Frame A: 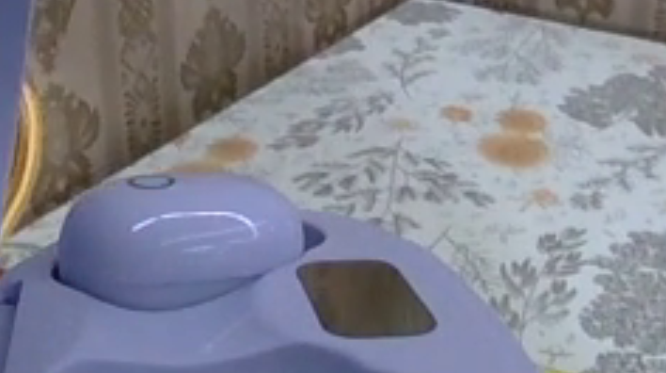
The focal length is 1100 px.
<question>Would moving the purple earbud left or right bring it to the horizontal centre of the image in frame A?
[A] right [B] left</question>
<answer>[A] right</answer>
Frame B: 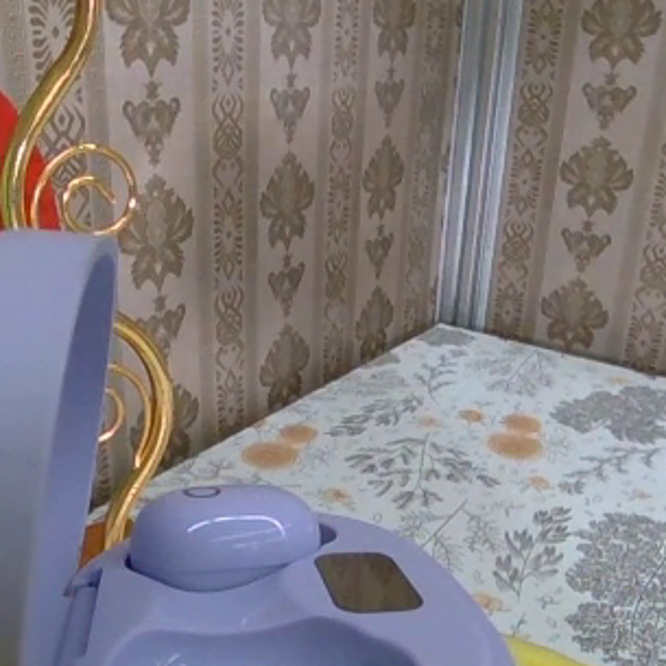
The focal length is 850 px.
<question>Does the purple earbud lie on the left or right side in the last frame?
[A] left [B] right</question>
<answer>[A] left</answer>
